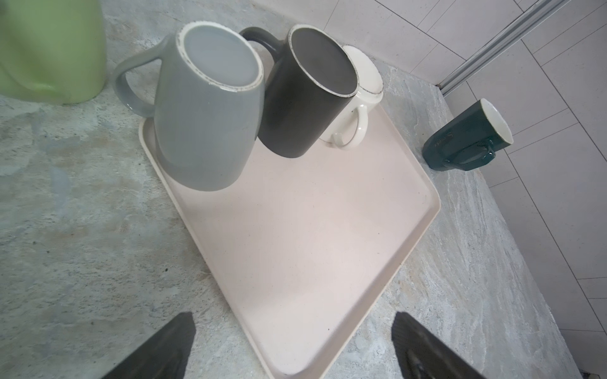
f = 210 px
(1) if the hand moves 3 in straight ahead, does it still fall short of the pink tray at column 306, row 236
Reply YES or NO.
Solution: YES
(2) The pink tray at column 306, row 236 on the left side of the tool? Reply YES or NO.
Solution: NO
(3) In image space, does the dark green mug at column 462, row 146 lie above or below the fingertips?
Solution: above
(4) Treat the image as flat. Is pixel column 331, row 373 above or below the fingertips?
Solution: below
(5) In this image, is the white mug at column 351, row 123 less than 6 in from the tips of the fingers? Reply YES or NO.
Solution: NO
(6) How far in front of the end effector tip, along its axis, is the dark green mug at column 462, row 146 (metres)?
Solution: 0.303 m
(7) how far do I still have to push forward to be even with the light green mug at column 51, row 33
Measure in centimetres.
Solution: 9.6 cm
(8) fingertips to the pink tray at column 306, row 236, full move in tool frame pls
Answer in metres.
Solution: 0.017 m right, 0.049 m down, 0.133 m forward
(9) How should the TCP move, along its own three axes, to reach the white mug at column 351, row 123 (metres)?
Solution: 0.076 m right, 0.052 m up, 0.216 m forward
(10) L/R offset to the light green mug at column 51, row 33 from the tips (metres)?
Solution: 0.142 m left
